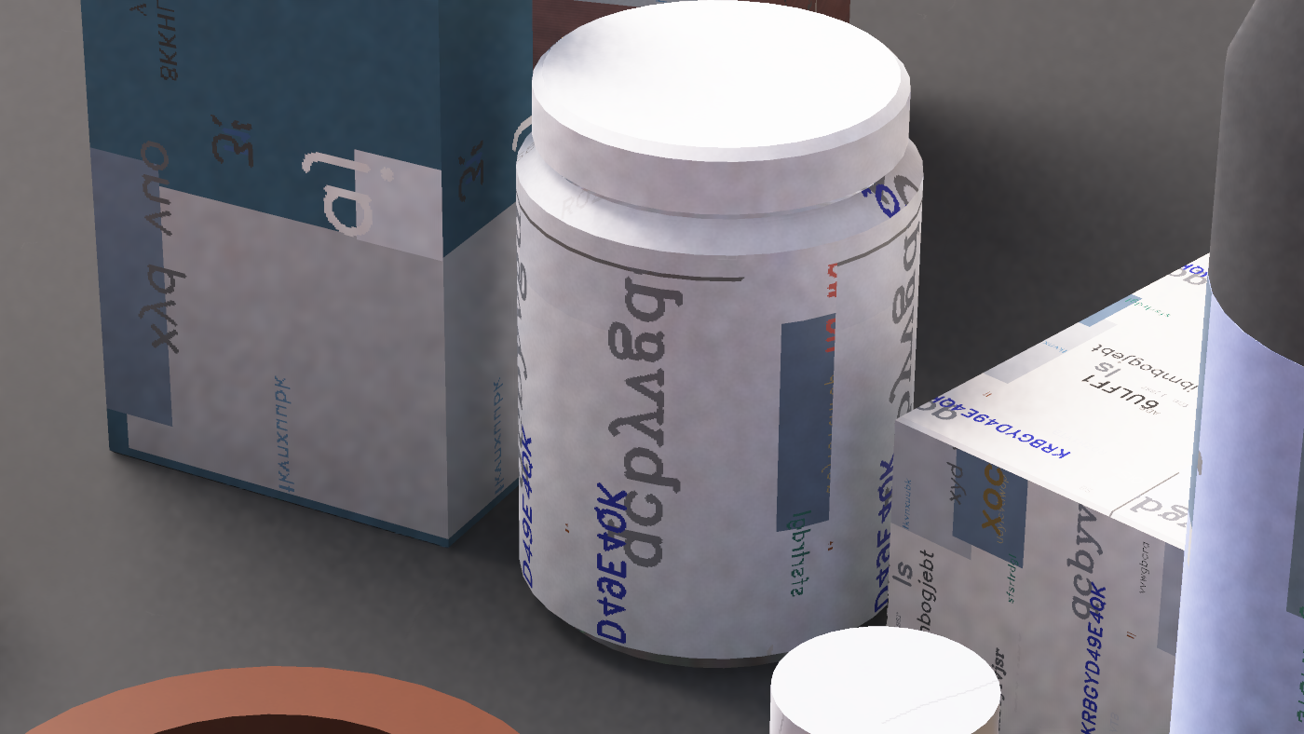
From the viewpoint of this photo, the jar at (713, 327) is 77.1cm away.
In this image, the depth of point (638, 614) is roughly 80.5cm.
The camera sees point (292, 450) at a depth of 86.3cm.
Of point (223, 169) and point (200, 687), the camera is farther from point (223, 169).
